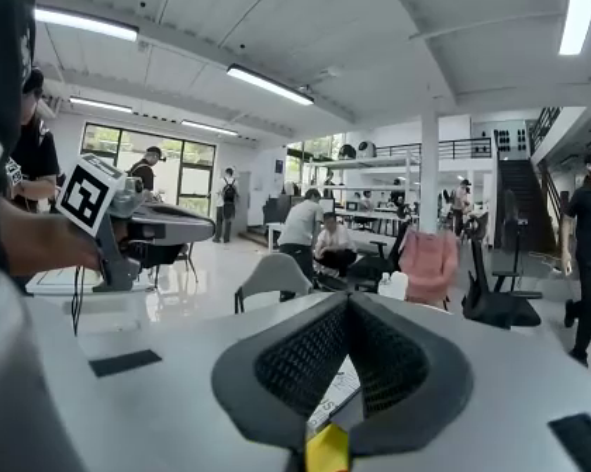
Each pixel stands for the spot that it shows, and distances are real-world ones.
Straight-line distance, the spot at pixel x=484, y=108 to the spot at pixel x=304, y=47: 2.57 m.
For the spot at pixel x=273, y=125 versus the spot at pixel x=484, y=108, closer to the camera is the spot at pixel x=484, y=108.
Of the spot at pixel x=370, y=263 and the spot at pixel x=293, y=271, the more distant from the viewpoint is the spot at pixel x=370, y=263.
